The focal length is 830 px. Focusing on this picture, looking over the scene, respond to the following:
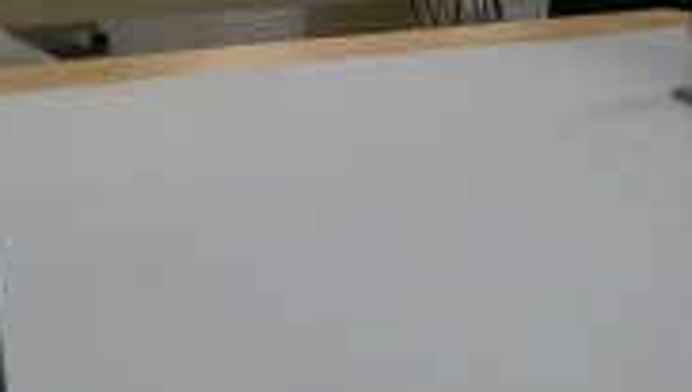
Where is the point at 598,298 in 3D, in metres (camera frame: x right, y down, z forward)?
(0.089, 0.036, 0.294)

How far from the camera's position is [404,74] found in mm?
483

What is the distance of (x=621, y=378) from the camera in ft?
0.84

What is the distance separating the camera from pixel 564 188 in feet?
1.22

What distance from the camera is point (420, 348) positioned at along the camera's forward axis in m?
0.26

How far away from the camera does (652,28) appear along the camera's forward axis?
26.23 inches

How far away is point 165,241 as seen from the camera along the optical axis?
0.30 m

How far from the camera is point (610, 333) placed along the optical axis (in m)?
0.28

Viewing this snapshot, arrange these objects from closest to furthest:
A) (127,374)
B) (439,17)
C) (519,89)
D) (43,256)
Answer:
(127,374) → (43,256) → (519,89) → (439,17)

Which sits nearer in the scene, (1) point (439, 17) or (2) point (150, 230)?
(2) point (150, 230)

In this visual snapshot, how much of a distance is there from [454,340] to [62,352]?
4.81 inches

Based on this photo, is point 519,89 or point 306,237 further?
point 519,89

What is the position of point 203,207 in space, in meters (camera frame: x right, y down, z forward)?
(-0.057, 0.005, 0.327)

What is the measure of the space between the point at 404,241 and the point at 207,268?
3.04 inches

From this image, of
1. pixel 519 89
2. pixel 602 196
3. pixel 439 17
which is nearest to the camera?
pixel 602 196

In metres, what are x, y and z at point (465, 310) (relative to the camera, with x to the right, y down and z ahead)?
(0.040, 0.039, 0.282)

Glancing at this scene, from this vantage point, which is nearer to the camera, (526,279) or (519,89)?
(526,279)

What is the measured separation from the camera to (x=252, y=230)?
0.32 m

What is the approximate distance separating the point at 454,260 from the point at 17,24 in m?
1.31

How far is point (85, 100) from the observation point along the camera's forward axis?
0.41 metres

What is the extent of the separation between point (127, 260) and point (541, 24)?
448 mm

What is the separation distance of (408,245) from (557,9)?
4.589 feet

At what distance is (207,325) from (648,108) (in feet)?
1.01
